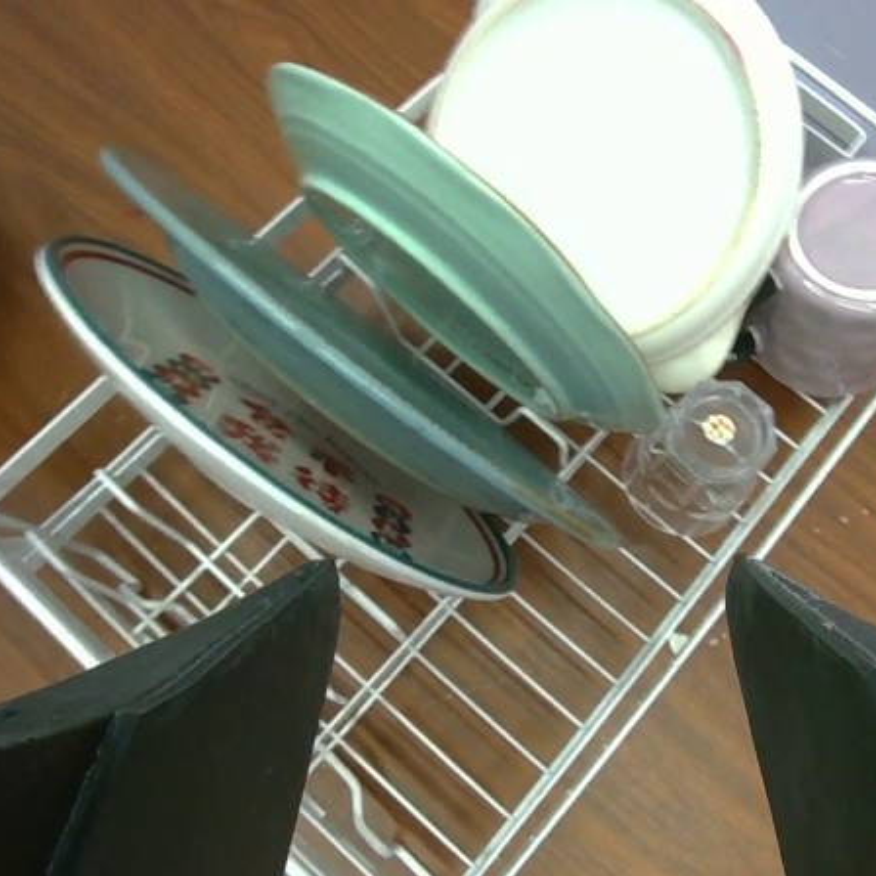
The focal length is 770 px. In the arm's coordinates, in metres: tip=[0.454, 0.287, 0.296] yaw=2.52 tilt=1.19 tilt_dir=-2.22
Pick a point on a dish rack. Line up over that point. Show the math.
Dish rack: pixel (476, 714)
Where the gripper would land: (493, 673)
Offset right in the picture ≈ -0.008 m
Offset up in the picture ≈ -0.021 m
Picture right, in the arm's axes = (cos(yaw), sin(yaw)) = (cos(2.52), sin(2.52)) = (-0.813, 0.582)
Picture up, in the arm's axes = (-sin(yaw), cos(yaw)) = (-0.582, -0.813)
Move = offset right · picture right + offset up · picture up = -0.008 · (-0.813, 0.582) + (-0.021) · (-0.582, -0.813) = (0.019, 0.012) m
Goal = tip + move = (0.454, 0.287) + (0.019, 0.012) = (0.473, 0.299) m
Distance to move = √(0.019² + 0.012²) = 0.022 m
Lined up to begin with (within 0.02 m)? 0.022 ≥ 0.02, so no
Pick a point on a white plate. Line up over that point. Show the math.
White plate: pixel (636, 128)
Where the gripper would land: (493, 673)
Offset right in the picture ≈ 0.052 m
Offset up in the picture ≈ 0.217 m
Picture right, in the arm's axes = (cos(yaw), sin(yaw)) = (cos(2.52), sin(2.52)) = (-0.813, 0.582)
Picture up, in the arm's axes = (-sin(yaw), cos(yaw)) = (-0.582, -0.813)
Move = offset right · picture right + offset up · picture up = 0.052 · (-0.813, 0.582) + 0.217 · (-0.582, -0.813) = (-0.169, -0.146) m
Goal = tip + move = (0.454, 0.287) + (-0.169, -0.146) = (0.285, 0.141) m
Distance to move = √((-0.169)² + (-0.146)²) = 0.223 m
Lined up to begin with (within 0.02 m)? 0.223 ≥ 0.02, so no
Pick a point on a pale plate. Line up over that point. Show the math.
Pale plate: pixel (419, 223)
Where the gripper would land: (493, 673)
Offset right in the picture ≈ -0.031 m
Offset up in the picture ≈ 0.116 m
Picture right, in the arm's axes = (cos(yaw), sin(yaw)) = (cos(2.52), sin(2.52)) = (-0.813, 0.582)
Picture up, in the arm's axes = (-sin(yaw), cos(yaw)) = (-0.582, -0.813)
Move = offset right · picture right + offset up · picture up = -0.031 · (-0.813, 0.582) + 0.116 · (-0.582, -0.813) = (-0.042, -0.112) m
Goal = tip + move = (0.454, 0.287) + (-0.042, -0.112) = (0.412, 0.175) m
Distance to move = √((-0.042)² + (-0.112)²) = 0.120 m
Lined up to begin with (within 0.02 m)? 0.120 ≥ 0.02, so no
